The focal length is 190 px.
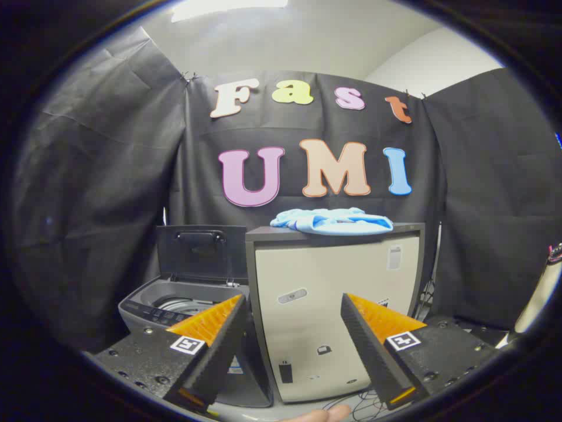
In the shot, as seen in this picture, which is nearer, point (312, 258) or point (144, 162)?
point (312, 258)

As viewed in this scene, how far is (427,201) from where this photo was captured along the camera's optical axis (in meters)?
0.852

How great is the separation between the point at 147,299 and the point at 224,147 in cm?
77.7

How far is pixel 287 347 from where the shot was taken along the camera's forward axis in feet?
1.039

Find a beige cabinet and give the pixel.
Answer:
[336,316]

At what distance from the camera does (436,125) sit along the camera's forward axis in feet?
2.860

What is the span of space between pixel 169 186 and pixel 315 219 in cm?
77.5

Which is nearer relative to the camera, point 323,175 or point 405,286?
point 405,286

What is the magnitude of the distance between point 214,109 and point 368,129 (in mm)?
814

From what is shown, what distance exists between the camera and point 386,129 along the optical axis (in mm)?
873

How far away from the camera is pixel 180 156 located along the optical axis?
31.79 inches

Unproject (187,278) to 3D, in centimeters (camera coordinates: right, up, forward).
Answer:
(-34.7, -27.3, 60.3)

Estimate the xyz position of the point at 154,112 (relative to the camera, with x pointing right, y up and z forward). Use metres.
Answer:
(-0.610, 0.534, 0.638)

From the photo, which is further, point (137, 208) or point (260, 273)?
point (137, 208)

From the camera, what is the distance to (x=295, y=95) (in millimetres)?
851

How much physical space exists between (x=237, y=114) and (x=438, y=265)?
1.563 m

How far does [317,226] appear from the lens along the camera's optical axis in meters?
0.311

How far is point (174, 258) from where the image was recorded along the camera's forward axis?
60.1 cm

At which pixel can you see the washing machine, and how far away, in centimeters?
(175, 305), 50.1 centimeters
